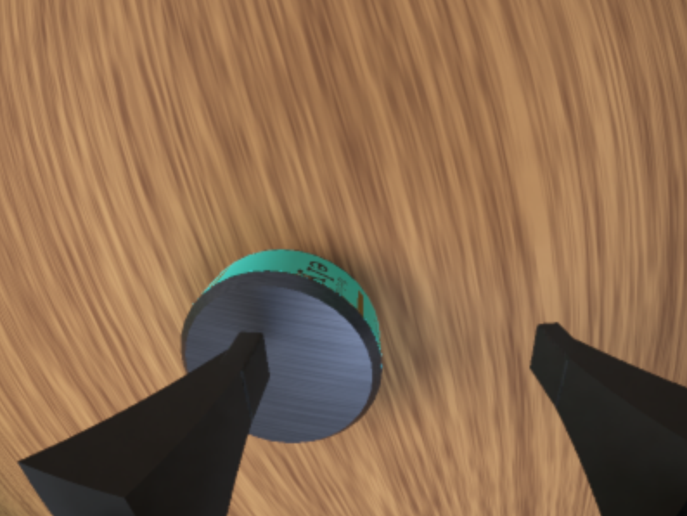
### In this photo, does the spot at (x=684, y=165) lie less than 8 centimetres from the point the shot was taken from? Answer yes or no.
no

### I need to know which is nearer the camera, the spot at (x=310, y=56) or the spot at (x=398, y=291).
the spot at (x=310, y=56)

### the depth at the can @ (x=300, y=340)?
14.2 centimetres

